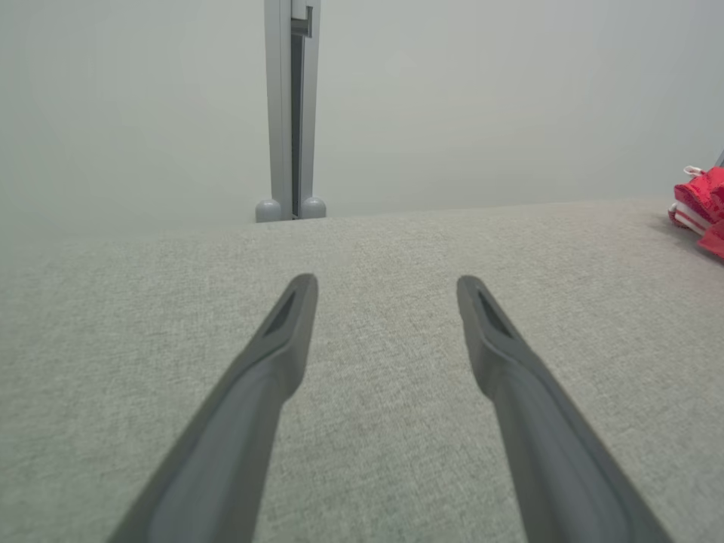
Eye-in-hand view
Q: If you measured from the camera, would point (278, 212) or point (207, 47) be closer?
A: That would be point (207, 47).
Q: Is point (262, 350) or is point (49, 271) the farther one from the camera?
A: Farther: point (49, 271)
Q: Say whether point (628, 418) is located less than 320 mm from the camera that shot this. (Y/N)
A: Y
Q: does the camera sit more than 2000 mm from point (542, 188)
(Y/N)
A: N
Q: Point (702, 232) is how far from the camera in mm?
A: That's 315 mm.
